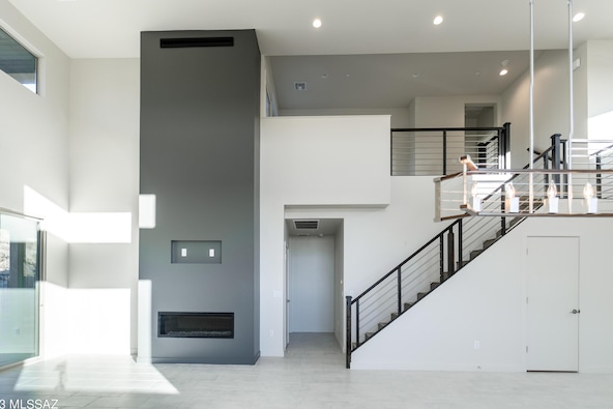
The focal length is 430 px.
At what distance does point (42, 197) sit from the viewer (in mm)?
6741

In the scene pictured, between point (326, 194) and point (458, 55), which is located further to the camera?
point (458, 55)

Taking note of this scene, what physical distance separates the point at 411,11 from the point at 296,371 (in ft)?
18.2

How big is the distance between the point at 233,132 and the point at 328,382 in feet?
12.8

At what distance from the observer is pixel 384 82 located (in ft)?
32.6

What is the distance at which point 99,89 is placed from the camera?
7.55m

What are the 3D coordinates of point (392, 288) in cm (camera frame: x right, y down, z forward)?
(149, 144, 737)

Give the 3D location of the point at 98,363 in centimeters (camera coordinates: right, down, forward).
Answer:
(-320, 246, 652)

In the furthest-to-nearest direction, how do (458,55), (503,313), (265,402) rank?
(458,55) > (503,313) > (265,402)

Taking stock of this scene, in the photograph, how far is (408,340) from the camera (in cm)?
646

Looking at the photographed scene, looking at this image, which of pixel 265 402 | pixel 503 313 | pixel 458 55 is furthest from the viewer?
pixel 458 55

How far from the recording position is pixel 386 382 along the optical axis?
225 inches

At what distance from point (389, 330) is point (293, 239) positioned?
3.64m

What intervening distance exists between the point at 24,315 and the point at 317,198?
4883 millimetres

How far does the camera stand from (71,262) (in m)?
7.37

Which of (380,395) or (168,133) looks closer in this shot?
(380,395)

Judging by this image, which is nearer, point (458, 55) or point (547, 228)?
point (547, 228)

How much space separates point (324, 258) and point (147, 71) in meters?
5.21

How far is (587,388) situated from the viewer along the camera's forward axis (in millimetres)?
5648

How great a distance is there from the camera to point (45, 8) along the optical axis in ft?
20.2

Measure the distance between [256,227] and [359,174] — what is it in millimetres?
1920

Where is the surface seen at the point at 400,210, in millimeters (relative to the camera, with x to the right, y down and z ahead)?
(1621, 107, 7416)

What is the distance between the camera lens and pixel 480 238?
289 inches
